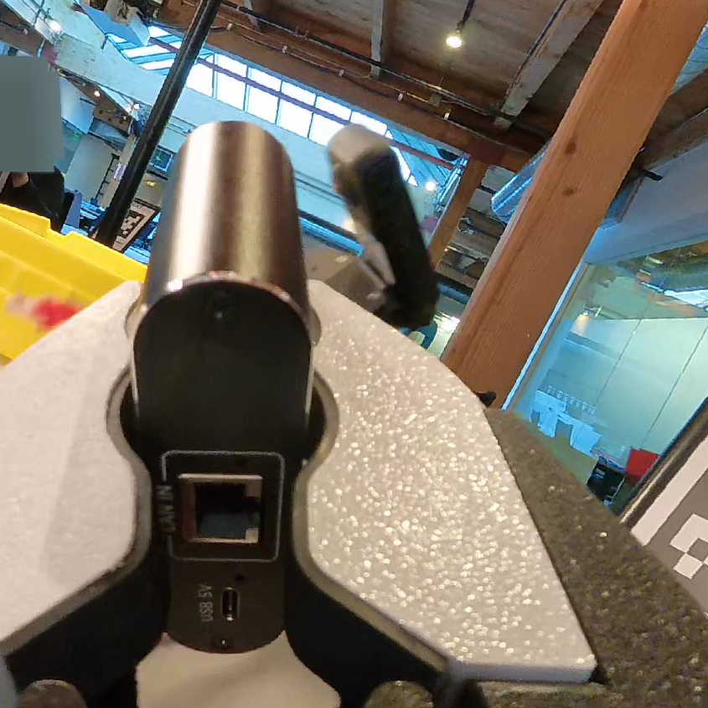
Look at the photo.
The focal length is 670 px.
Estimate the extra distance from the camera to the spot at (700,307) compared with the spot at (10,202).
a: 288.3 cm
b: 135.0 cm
a
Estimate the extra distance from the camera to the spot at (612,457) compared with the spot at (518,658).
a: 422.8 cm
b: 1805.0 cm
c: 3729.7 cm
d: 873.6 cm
a
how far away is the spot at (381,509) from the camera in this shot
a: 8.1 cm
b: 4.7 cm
a
